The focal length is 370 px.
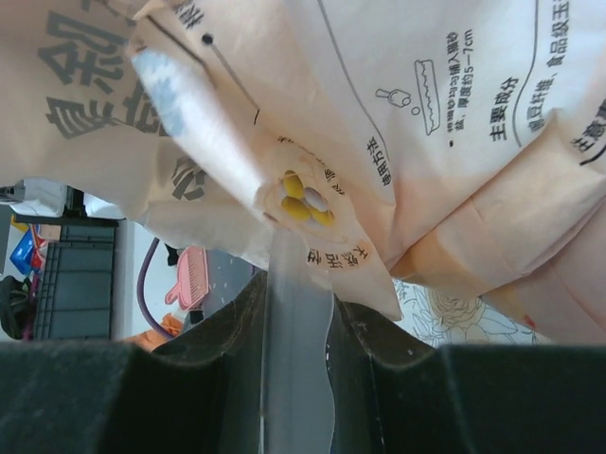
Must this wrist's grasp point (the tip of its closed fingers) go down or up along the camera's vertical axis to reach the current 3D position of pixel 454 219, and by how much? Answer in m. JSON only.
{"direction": "up", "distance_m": 0.024}

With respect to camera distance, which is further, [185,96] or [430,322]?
[430,322]

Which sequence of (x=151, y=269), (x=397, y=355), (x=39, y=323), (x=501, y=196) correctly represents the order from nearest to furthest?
(x=397, y=355), (x=501, y=196), (x=39, y=323), (x=151, y=269)

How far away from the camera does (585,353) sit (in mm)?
34

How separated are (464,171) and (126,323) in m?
2.327

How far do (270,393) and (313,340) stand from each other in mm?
21

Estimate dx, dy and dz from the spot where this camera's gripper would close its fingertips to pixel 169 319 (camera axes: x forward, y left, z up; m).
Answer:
(1.870, 0.730, -0.461)

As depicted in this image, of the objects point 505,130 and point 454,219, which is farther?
point 454,219

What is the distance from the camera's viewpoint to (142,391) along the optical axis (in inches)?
1.48

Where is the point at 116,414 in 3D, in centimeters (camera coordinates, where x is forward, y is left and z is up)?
(3.3, 1.7, -1.6)

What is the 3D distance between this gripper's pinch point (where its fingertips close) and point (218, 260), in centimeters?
55.8

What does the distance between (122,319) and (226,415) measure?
7.708 ft

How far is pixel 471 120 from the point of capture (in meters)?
0.124

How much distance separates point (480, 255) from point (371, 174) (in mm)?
55

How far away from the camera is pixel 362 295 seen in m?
0.128

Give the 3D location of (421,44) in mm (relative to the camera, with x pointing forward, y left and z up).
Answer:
(114, -37, 58)

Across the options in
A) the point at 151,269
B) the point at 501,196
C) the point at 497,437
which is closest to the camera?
the point at 497,437

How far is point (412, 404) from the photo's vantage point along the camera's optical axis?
44 mm

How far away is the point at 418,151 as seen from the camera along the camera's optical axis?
0.443 feet

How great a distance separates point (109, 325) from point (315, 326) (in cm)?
222.1

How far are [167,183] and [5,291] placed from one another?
225.3 cm

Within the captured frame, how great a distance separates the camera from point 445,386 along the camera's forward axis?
1.36 inches

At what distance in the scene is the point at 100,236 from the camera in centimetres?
222.9

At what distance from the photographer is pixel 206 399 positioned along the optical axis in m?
0.051

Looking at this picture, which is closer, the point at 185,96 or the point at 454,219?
the point at 185,96

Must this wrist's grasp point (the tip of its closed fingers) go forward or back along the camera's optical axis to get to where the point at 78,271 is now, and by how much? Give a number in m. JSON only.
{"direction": "forward", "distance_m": 1.926}

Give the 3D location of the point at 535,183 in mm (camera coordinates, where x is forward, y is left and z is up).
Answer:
(126, -79, 17)
